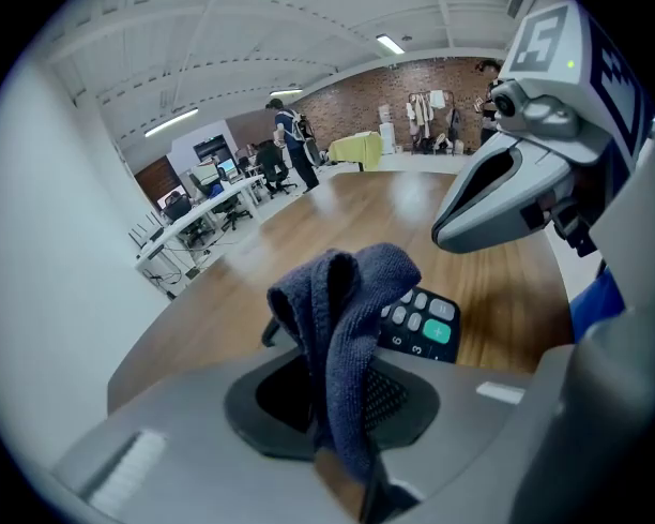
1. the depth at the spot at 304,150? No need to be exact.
It's roughly 84 in from the lens.
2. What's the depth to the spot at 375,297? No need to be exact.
Approximately 3 in.
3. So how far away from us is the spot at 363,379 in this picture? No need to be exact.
The spot at 363,379 sits about 3 in away.
